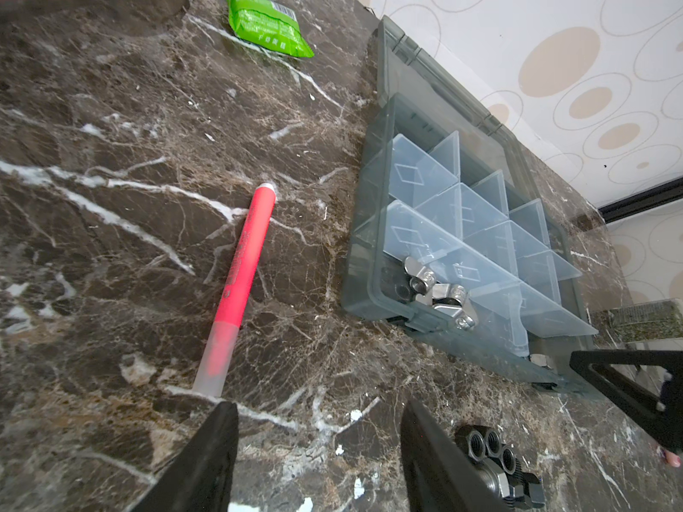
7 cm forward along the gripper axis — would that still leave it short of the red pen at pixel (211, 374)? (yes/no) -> no
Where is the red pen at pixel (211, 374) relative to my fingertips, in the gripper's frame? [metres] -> You'd move 0.056 m left, 0.036 m down and 0.051 m forward.
